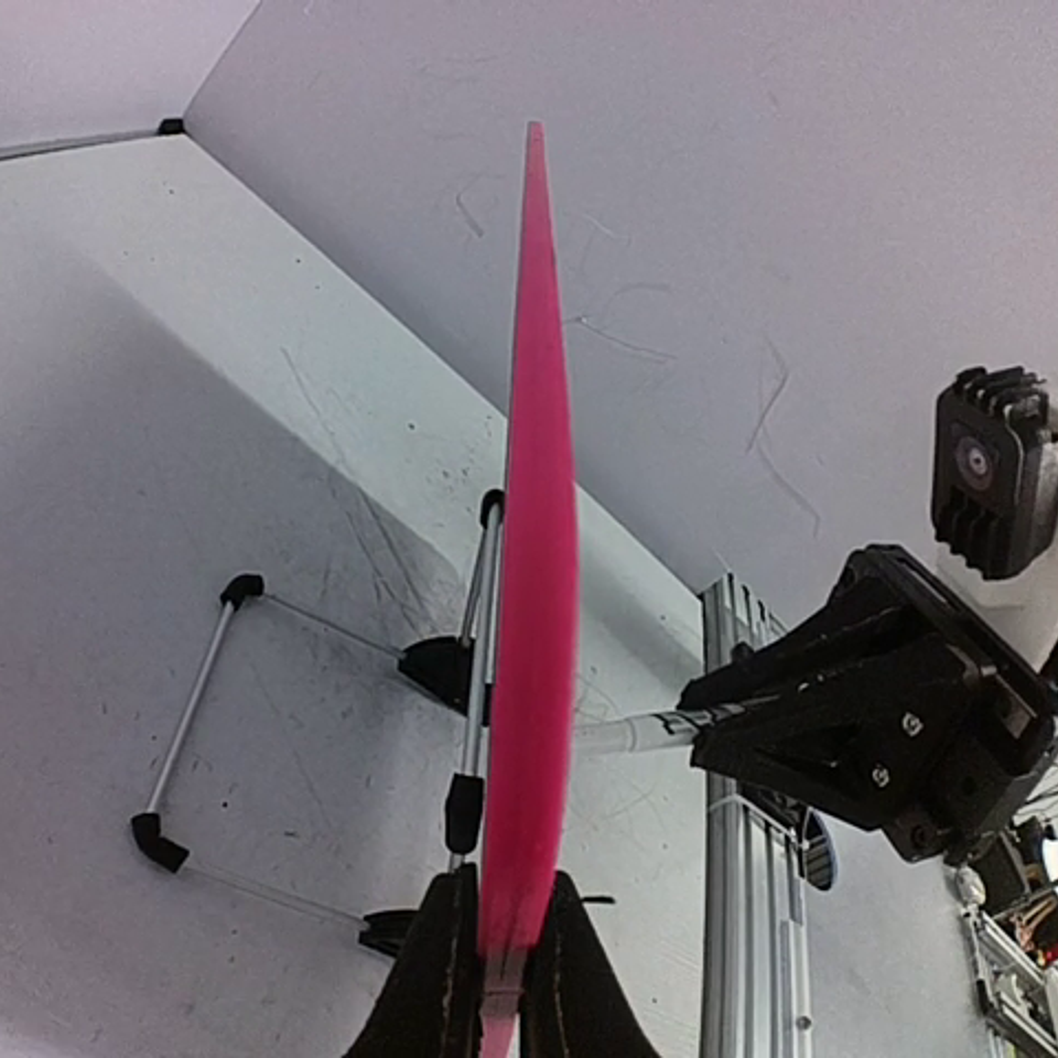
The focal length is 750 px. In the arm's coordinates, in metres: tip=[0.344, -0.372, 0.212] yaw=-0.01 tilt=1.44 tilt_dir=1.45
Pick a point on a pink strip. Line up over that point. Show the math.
Pink strip: at (530, 759)
Spot straight below the gripper: (119, 1051)
Offset right in the image ~ -0.027 m, ignoring height (the point only appears right of the landing spot because of the viewpoint)
Offset up in the image ~ -0.008 m, ignoring height (the point only appears above the landing spot because of the viewpoint)
Image right, in the arm's axes = (cos(yaw), sin(yaw)) = (cos(-0.01), sin(-0.01)) = (1.000, -0.010)
Image up, in the arm's axes = (-sin(yaw), cos(yaw)) = (0.010, 1.000)
Move = offset right * image right + offset up * image up = -0.027 * (1.000, -0.010) + (-0.008) * (0.010, 1.000) = (-0.027, -0.008) m
Target = tip + move = (0.344, -0.372) + (-0.027, -0.008) = (0.317, -0.380) m
Length of the move = sqrt((-0.027)**2 + (-0.008)**2) = 0.028 m
Lined up already (within 0.02 m)? 0.028 >= 0.02, so no
